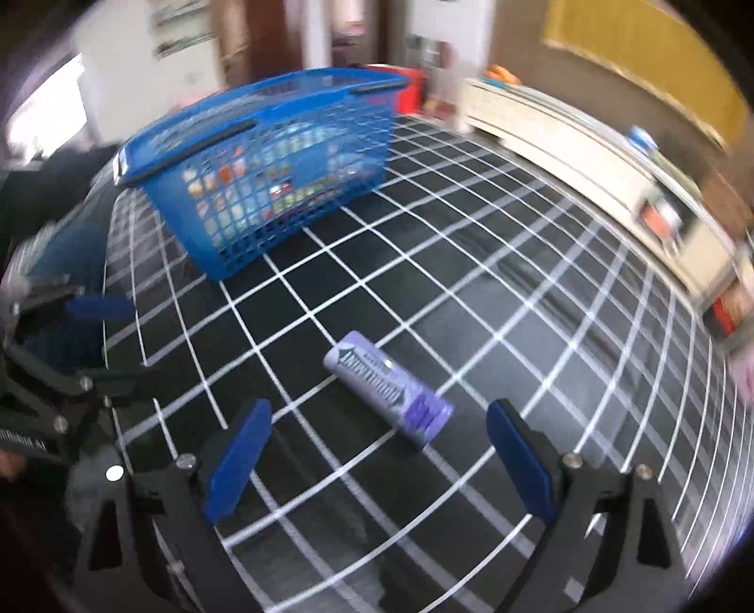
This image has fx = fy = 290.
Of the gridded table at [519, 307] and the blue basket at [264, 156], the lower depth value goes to the blue basket.
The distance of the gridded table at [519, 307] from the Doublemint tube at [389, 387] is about 130 mm.
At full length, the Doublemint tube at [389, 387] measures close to 76 mm.
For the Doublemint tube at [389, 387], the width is 28 mm.
